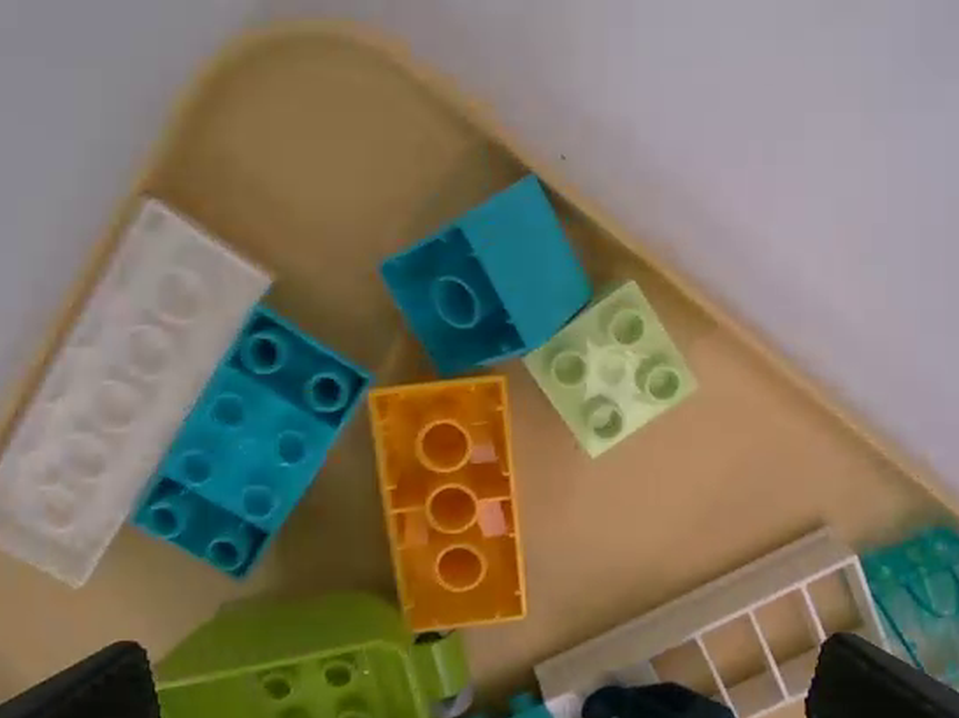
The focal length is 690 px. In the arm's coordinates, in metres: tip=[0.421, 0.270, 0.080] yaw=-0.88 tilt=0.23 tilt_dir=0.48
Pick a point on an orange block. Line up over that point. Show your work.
Orange block: at (448, 502)
Spot straight below the gripper: (469, 496)
Offset right in the picture: about -0.005 m
Offset up in the picture: about -0.003 m
Picture right, in the arm's axes = (cos(yaw), sin(yaw)) = (cos(-0.88), sin(-0.88)) = (0.637, -0.771)
Picture up, in the arm's axes = (-sin(yaw), cos(yaw)) = (0.771, 0.637)
Move = offset right * picture right + offset up * picture up = -0.005 * (0.637, -0.771) + (-0.003) * (0.771, 0.637) = (-0.005, 0.002) m
New position = tip + move = (0.421, 0.270) + (-0.005, 0.002) = (0.416, 0.272) m
Length of the move = sqrt((-0.005)^2 + 0.002^2) = 0.005 m
Lined up before moving (within 0.02 m)? 0.005 < 0.02, so yes
